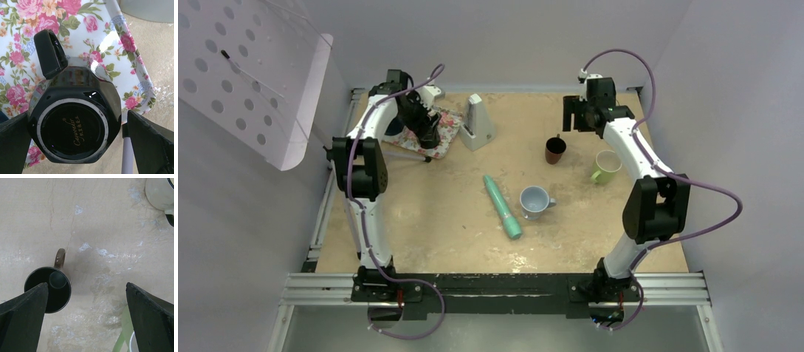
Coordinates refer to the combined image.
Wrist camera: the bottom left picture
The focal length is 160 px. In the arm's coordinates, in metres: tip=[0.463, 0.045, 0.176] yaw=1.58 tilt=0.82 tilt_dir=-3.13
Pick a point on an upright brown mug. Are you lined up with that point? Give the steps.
Upright brown mug: at (58, 286)
Spot straight below the gripper: (87, 281)
Offset right in the image ≈ -0.054 m
Offset up in the image ≈ -0.011 m
Image right, in the arm's axes = (cos(yaw), sin(yaw)) = (cos(1.58), sin(1.58)) = (-0.009, 1.000)
Image up, in the arm's axes = (-sin(yaw), cos(yaw)) = (-1.000, -0.009)
Move = offset right × image right + offset up × image up = -0.054 × (-0.009, 1.000) + (-0.011) × (-1.000, -0.009) = (0.011, -0.054) m
New position = tip + move = (0.463, 0.045) + (0.011, -0.054) = (0.474, -0.009) m
Distance to move = √(0.011² + (-0.054)²) = 0.055 m
Lined up (within 0.02 m)? 0.055 ≥ 0.02, so no
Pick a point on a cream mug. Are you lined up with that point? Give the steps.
Cream mug: at (167, 192)
Spot straight below the gripper: (87, 281)
Offset right in the image ≈ 0.115 m
Offset up in the image ≈ 0.134 m
Image right, in the arm's axes = (cos(yaw), sin(yaw)) = (cos(1.58), sin(1.58)) = (-0.009, 1.000)
Image up, in the arm's axes = (-sin(yaw), cos(yaw)) = (-1.000, -0.009)
Move = offset right × image right + offset up × image up = 0.115 × (-0.009, 1.000) + 0.134 × (-1.000, -0.009) = (-0.135, 0.114) m
New position = tip + move = (0.463, 0.045) + (-0.135, 0.114) = (0.328, 0.159) m
Distance to move = √((-0.135)² + 0.114²) = 0.177 m
Lined up (within 0.02 m)? 0.177 ≥ 0.02, so no
